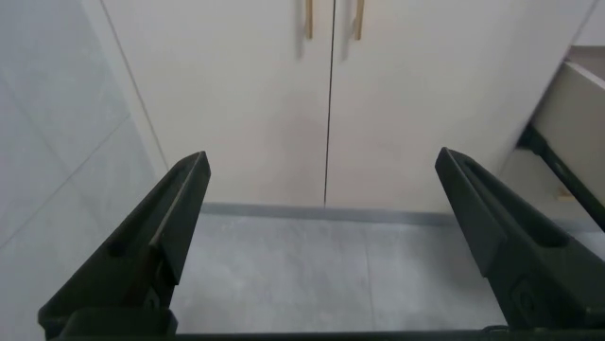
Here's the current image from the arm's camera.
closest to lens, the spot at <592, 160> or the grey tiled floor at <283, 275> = spot at <592, 160>
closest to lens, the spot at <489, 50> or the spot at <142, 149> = spot at <489, 50>
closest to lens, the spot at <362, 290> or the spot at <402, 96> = spot at <402, 96>
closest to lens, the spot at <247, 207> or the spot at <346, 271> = spot at <346, 271>
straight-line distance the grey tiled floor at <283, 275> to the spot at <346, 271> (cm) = 17.2
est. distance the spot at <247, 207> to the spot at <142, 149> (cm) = 35.5
